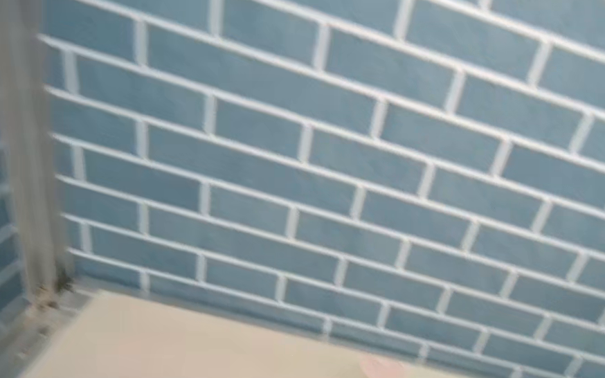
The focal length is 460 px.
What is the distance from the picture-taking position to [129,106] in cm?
44.4

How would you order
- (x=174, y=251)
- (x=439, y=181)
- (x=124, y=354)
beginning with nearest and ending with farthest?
1. (x=439, y=181)
2. (x=124, y=354)
3. (x=174, y=251)

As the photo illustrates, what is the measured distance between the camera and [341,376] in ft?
1.524

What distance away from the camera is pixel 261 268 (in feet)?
1.596

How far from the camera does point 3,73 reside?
0.445 m

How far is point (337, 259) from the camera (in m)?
0.470

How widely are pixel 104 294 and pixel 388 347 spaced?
0.308 meters

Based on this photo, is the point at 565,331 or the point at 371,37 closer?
the point at 371,37

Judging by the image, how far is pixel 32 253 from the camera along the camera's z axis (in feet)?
1.654

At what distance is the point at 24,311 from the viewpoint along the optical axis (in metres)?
0.503

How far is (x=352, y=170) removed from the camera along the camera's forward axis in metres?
0.432

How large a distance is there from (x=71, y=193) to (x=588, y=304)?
533mm

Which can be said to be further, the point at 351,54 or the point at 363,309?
the point at 363,309

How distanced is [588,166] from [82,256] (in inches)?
19.69

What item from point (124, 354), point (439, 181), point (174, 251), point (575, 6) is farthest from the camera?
point (174, 251)

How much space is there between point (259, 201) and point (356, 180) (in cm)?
9.3

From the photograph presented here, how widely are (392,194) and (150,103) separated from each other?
0.710 feet

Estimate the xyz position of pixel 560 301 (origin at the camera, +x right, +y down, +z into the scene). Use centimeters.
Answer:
(28.1, 11.2, 45.7)

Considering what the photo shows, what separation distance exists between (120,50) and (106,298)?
9.37 inches

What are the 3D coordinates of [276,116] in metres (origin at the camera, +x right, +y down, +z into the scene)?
(-0.018, -0.054, 0.427)

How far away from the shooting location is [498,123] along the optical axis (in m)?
0.396

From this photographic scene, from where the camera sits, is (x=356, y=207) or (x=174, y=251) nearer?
(x=356, y=207)

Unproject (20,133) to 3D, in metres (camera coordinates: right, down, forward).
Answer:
(-0.233, -0.037, 0.468)
